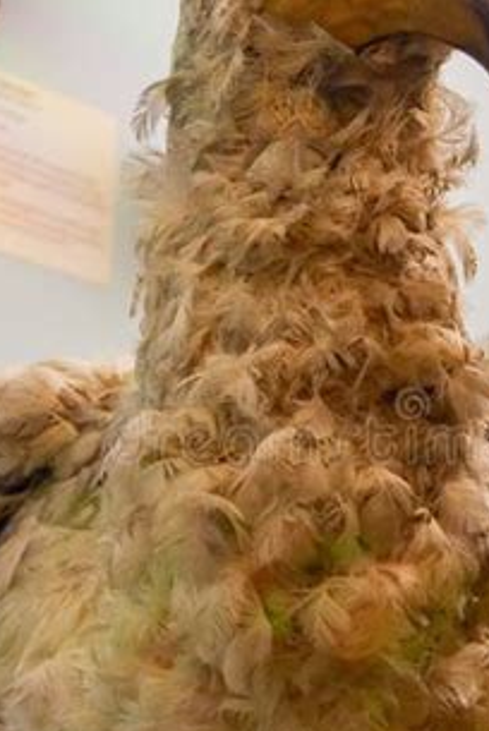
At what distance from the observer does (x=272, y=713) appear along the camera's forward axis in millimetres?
862

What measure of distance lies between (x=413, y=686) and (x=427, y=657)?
16mm

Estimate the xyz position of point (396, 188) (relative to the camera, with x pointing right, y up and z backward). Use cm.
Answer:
(7, 9, -92)

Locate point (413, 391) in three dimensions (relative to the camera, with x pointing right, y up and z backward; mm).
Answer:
(80, -13, -901)

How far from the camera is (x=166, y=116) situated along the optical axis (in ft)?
3.33

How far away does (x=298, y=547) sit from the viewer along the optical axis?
2.83 feet

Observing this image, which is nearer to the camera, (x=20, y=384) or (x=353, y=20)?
(x=353, y=20)

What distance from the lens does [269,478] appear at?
866mm

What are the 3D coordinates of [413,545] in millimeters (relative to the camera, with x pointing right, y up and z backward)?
(78, -83, -874)

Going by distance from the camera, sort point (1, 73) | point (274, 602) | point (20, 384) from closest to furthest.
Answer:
point (274, 602), point (20, 384), point (1, 73)

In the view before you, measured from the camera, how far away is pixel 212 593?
0.86 metres

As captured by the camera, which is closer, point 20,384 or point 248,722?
point 248,722

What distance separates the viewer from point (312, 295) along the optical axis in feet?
2.96

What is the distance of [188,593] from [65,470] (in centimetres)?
21

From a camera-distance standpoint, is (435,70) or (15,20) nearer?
(435,70)

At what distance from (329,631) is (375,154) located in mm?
234

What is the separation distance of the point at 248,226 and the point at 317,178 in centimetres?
4

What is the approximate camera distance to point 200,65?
0.98 m

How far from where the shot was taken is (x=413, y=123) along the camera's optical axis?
3.07 feet

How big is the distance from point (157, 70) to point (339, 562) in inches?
29.8

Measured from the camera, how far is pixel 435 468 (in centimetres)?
90

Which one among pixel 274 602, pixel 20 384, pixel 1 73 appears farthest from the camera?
pixel 1 73

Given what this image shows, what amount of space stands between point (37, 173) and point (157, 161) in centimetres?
53
